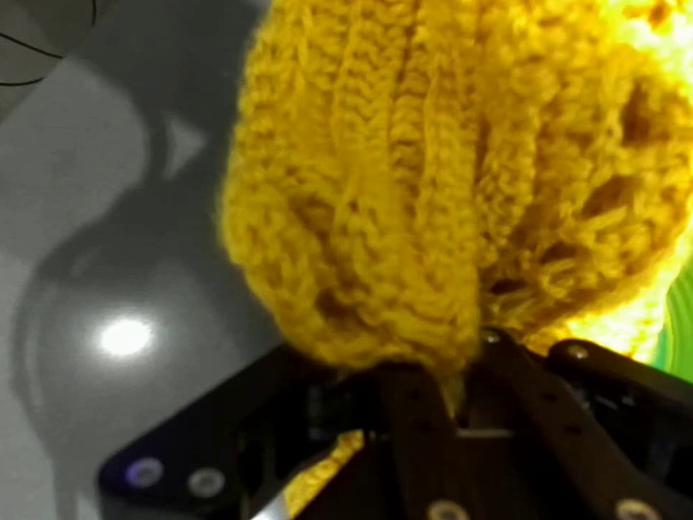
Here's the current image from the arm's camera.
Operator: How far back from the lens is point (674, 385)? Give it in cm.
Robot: 11.3 centimetres
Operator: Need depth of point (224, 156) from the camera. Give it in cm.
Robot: 23.8 centimetres
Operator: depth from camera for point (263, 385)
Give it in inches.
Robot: 4.1 inches
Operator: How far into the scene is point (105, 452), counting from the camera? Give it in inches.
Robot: 10.0 inches
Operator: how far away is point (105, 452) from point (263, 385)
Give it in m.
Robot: 0.192 metres
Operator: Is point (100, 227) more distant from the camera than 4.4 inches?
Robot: yep
